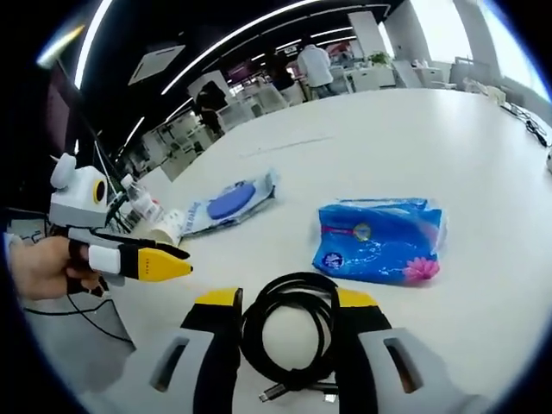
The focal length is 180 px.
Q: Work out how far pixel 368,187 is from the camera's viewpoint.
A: The depth is 23.9 cm.
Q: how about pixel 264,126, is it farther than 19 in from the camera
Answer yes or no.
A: Yes
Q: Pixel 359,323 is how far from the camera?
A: Its depth is about 6.3 cm.
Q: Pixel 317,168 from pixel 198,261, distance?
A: Just about 26.3 cm.
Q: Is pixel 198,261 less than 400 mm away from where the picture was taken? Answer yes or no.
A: Yes
